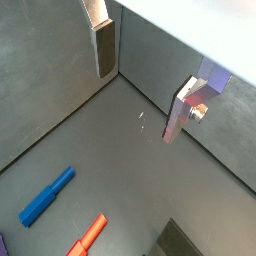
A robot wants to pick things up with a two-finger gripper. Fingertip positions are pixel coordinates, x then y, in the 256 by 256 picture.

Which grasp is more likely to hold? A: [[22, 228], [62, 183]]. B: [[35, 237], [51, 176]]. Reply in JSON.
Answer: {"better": "B", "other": "finger_hits_object"}

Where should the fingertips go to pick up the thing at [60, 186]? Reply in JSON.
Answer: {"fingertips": [[40, 186], [59, 209]]}

